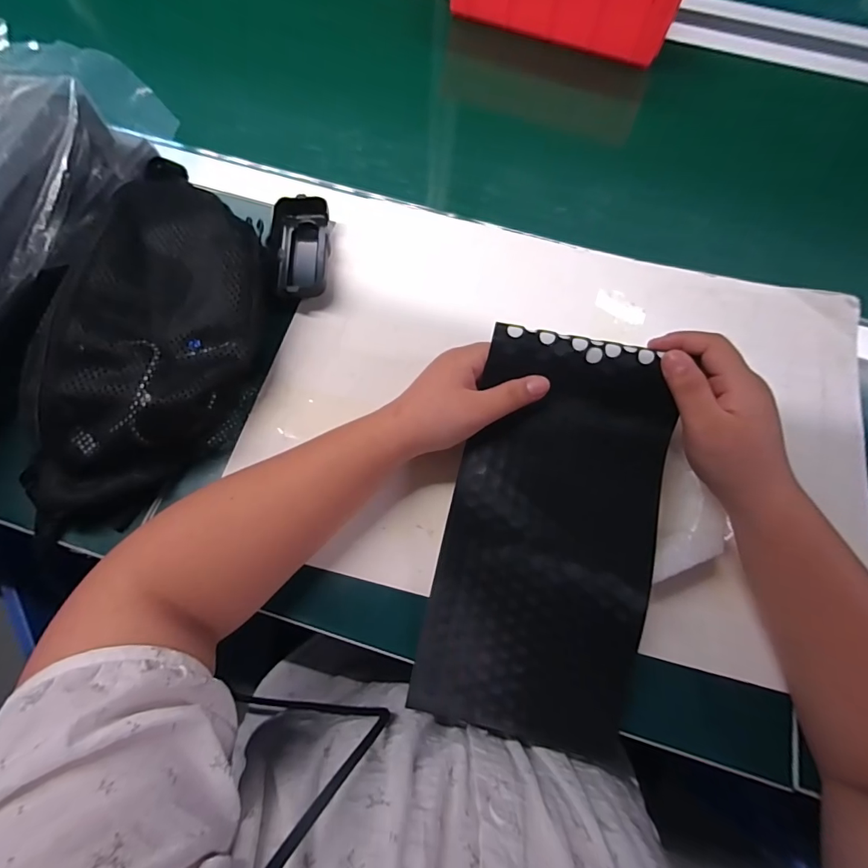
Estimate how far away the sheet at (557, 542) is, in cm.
27.6
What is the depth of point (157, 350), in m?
0.278
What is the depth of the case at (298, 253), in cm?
38.7
